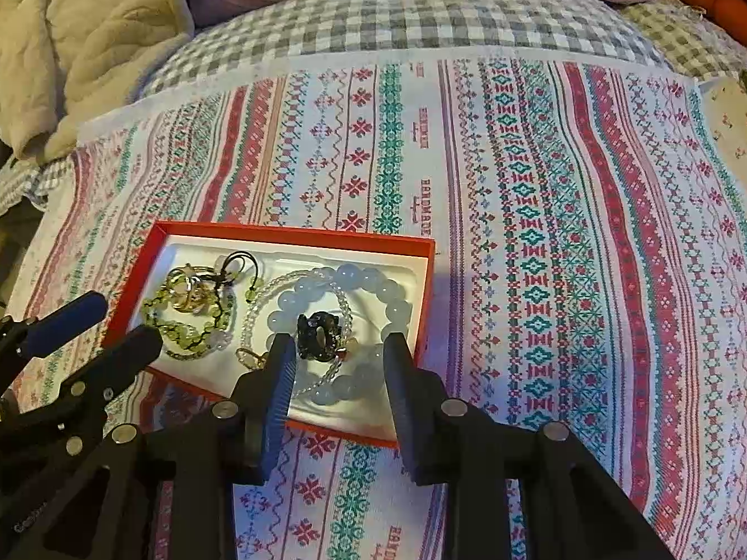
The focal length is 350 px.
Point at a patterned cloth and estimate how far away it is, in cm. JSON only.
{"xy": [605, 294], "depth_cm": 16.4}
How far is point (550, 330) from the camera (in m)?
0.168
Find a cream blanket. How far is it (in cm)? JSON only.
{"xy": [101, 10], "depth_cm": 42.5}
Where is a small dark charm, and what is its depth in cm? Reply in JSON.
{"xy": [318, 332], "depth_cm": 16.1}
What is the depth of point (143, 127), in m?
0.351
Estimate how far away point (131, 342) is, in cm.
14.1
